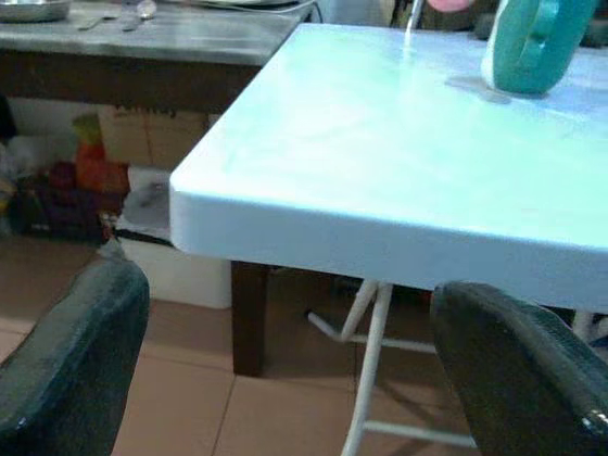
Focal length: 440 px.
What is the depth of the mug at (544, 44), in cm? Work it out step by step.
Physical size ~ 7.9 cm
Edge pixels: (492, 29), (574, 53)
Apparent size = sqrt((574 - 492)**2 + (53 - 29)**2) = 85 px
Depth = focal length * physical size / apparent size = 440 * 7.9 / 85 = 40.9 cm
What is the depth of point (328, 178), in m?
0.272
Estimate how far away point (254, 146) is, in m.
0.312
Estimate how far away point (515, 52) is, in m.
0.423
